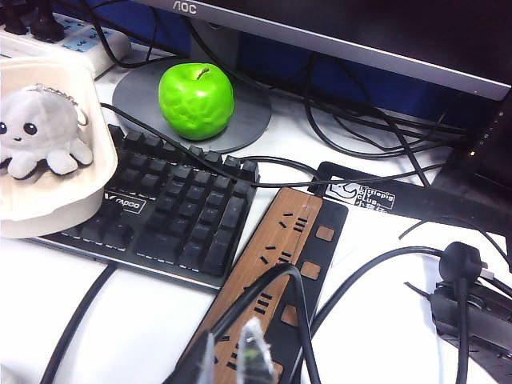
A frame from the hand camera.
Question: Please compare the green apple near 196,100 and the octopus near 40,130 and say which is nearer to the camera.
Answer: the octopus

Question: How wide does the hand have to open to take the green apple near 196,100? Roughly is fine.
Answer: 8 centimeters

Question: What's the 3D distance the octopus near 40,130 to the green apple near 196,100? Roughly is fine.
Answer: 14 centimeters

